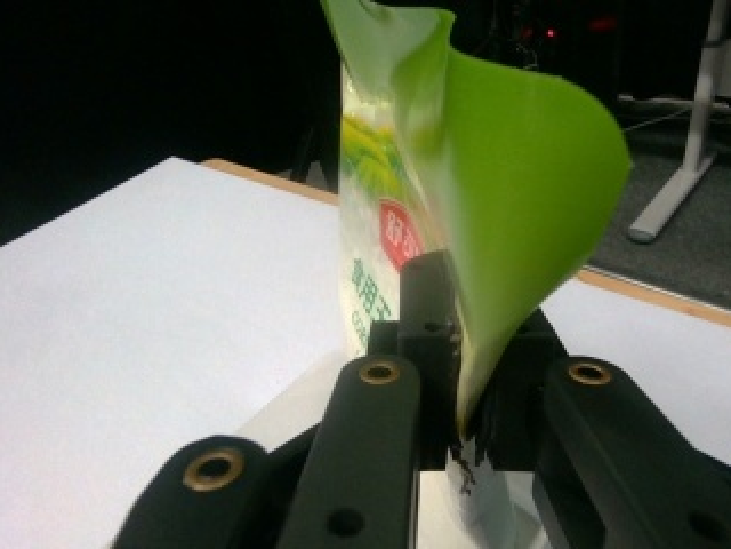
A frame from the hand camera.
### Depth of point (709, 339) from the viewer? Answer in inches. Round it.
The depth is 11 in.

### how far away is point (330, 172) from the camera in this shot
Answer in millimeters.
It's roughly 1673 mm from the lens.

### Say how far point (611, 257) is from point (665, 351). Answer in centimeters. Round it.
I get 111 cm.

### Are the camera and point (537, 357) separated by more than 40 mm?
Yes.

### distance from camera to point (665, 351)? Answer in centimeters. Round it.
It's roughly 27 cm from the lens.

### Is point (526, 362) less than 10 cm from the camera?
Yes.

